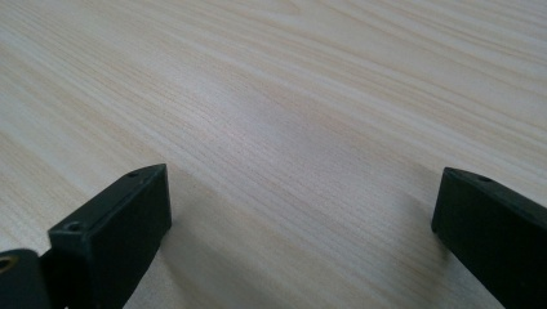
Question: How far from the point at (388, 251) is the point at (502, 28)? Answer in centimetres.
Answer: 14 centimetres.

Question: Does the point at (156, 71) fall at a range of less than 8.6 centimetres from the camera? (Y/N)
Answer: N.

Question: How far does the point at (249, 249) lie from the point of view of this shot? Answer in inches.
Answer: 4 inches.

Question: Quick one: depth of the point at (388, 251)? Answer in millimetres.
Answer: 96 millimetres.

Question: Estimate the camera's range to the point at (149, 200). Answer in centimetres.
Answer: 7 centimetres.

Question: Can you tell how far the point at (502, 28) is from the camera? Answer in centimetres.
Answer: 15 centimetres.

